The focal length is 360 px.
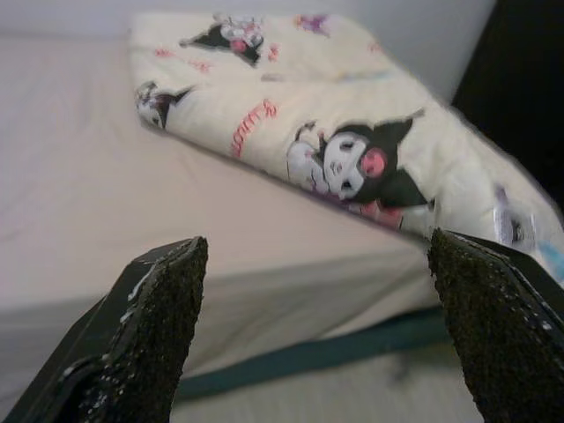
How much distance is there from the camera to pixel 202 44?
0.913 metres

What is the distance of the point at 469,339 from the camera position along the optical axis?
0.083m

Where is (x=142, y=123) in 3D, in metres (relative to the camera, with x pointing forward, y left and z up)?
(0.726, 0.288, 0.178)

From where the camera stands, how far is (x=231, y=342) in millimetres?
601

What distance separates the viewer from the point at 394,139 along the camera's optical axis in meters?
0.558

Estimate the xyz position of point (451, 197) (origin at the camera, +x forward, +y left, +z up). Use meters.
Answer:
(0.502, -0.235, 0.019)

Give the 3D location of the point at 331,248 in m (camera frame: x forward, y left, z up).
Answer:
(0.548, -0.072, -0.056)

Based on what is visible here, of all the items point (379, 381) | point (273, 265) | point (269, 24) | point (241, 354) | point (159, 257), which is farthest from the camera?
point (269, 24)

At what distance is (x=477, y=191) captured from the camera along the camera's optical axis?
493mm

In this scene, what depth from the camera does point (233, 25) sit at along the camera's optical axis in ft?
3.208

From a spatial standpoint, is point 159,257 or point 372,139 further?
point 372,139

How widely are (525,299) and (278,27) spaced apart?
107.2 cm

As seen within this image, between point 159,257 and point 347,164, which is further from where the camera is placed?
point 347,164

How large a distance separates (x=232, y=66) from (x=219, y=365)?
65.6cm

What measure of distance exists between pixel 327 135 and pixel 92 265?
15.59 inches

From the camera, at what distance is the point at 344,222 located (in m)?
0.578

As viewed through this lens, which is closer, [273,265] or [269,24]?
[273,265]

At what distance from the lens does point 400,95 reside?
637 mm

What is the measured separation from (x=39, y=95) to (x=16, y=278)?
51.4 centimetres

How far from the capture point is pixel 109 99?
2.594 ft

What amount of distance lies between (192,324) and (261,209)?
0.485 metres

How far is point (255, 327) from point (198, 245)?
0.521 m

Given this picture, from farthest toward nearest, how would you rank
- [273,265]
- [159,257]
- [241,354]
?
[241,354]
[273,265]
[159,257]
